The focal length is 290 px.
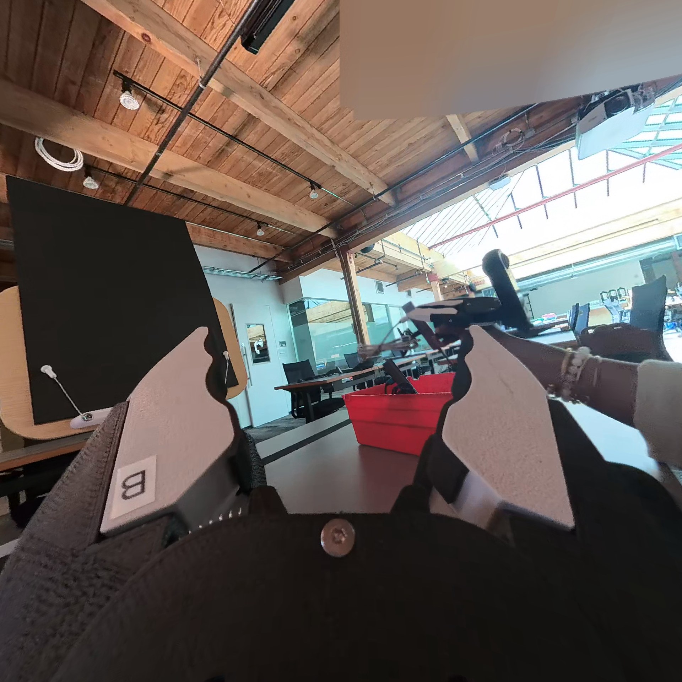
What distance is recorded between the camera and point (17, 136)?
2.62 meters

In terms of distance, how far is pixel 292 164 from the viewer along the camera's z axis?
366.4cm

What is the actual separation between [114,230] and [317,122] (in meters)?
3.34

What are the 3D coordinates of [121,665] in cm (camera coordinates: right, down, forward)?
(-2.9, 4.2, 3.7)

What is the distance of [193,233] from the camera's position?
446.2cm

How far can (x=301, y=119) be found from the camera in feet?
9.82

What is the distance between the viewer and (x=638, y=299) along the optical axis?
5.974ft

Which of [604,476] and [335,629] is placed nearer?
[335,629]

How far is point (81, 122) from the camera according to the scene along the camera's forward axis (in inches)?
98.09

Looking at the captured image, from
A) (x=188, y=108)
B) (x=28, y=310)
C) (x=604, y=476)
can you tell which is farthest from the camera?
(x=188, y=108)

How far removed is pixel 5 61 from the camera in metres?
2.05

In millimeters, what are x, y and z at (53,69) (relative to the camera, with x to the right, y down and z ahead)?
(-2165, -2045, 2152)

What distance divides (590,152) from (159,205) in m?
5.59

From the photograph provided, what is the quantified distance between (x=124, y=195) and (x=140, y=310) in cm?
424.5

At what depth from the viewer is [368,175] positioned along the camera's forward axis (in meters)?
3.99

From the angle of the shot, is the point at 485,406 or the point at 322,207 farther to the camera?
the point at 322,207

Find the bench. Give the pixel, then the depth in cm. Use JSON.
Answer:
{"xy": [332, 476], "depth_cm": 44.4}

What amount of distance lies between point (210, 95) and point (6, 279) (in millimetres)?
4650
